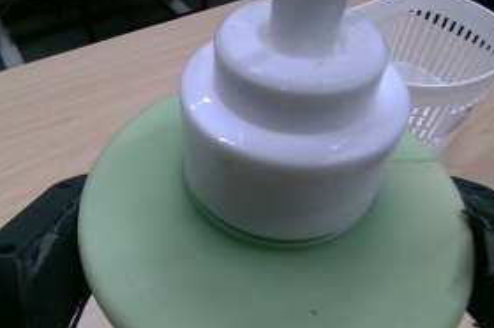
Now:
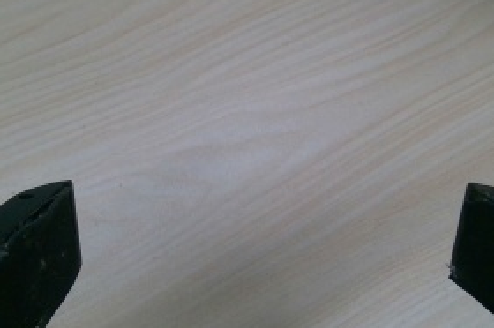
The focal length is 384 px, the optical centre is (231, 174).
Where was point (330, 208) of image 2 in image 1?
out of view
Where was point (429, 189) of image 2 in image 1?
out of view
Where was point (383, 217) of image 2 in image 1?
out of view
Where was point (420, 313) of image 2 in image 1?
out of view
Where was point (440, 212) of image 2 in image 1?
out of view
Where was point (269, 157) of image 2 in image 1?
out of view
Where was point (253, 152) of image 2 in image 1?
out of view
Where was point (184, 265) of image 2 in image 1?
out of view
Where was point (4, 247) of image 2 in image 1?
on the gripper
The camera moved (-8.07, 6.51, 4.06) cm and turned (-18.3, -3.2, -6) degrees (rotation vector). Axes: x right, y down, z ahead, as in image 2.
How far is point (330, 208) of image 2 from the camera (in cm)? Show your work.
In image 1: out of view, so can't triangulate
Estimated depth ~ 19.2 cm
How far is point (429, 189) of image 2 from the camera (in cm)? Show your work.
In image 1: out of view, so can't triangulate
Estimated depth ~ 19.8 cm
